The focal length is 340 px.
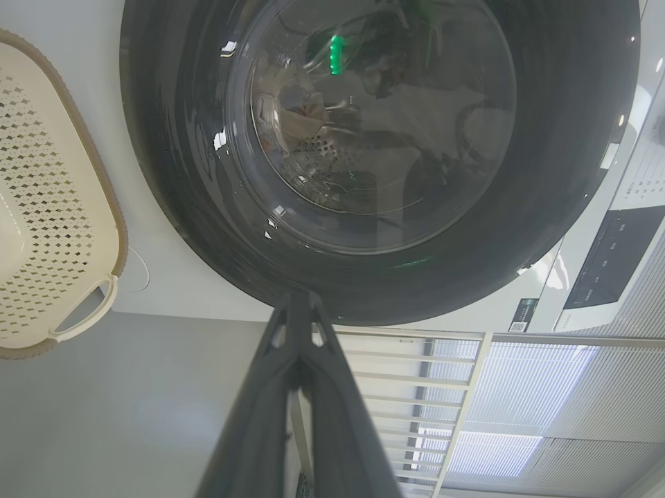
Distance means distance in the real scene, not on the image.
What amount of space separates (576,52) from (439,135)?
0.124 meters

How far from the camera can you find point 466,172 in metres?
0.354

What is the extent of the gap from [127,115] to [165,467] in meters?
0.785

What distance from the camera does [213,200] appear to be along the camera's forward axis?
0.368 m

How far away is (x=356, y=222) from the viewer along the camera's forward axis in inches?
16.38

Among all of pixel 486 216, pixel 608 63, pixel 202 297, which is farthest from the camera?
pixel 202 297

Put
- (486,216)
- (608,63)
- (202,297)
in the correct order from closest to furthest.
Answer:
1. (608,63)
2. (486,216)
3. (202,297)

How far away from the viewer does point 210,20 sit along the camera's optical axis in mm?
279

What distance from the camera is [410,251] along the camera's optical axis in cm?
39.8

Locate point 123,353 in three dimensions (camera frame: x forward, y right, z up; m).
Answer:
(0.610, -0.396, -0.200)

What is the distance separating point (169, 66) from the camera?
0.966 feet

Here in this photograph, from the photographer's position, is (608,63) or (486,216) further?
(486,216)

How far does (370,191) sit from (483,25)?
188 mm

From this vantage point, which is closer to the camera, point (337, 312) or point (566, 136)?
point (566, 136)

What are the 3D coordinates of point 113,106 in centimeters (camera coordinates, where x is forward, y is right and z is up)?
(35.2, -24.6, 16.0)

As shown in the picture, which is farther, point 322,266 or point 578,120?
point 322,266

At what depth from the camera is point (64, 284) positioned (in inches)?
15.35

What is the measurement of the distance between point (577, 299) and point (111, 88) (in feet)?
2.008

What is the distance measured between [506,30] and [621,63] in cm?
9.0

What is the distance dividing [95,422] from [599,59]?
0.806 metres

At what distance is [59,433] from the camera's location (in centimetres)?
46.7

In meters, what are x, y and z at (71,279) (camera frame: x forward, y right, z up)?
(0.397, -0.329, -0.039)

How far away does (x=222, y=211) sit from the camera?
37.6 cm
